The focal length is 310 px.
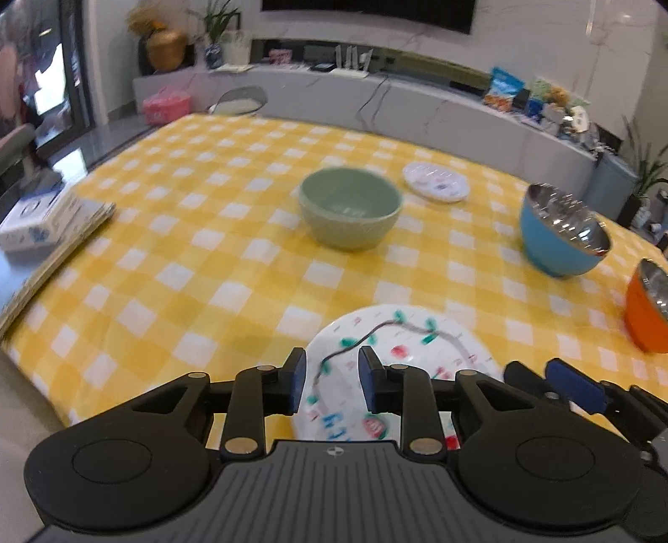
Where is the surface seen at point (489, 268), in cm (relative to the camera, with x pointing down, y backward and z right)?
(-0.4, -30.6, 16.4)

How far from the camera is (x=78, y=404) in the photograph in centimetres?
16.0

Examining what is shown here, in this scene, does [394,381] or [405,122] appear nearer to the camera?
[394,381]

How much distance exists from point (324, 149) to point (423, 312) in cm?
33.1

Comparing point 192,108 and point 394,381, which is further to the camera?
point 192,108

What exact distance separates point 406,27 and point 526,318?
1758mm

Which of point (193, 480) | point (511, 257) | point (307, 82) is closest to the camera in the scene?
point (193, 480)

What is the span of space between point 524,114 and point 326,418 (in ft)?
6.36

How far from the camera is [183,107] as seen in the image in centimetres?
161.4

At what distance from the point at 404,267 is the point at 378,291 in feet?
0.14

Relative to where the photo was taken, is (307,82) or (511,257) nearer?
(511,257)

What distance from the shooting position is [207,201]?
345 mm

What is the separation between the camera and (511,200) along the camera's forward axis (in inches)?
16.68

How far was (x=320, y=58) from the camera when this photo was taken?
156.2 centimetres

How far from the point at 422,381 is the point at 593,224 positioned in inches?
14.70

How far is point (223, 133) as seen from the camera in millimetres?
498

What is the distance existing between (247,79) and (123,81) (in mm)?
1220

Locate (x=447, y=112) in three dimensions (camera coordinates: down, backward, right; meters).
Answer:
(-0.812, -1.387, 0.575)

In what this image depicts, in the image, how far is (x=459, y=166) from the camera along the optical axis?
1.573ft

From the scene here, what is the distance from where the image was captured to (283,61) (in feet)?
5.40

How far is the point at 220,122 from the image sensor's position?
1.767 ft

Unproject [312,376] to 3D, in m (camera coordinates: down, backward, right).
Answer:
(0.065, -0.190, -0.014)

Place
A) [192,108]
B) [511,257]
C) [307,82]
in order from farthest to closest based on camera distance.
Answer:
[192,108] → [307,82] → [511,257]
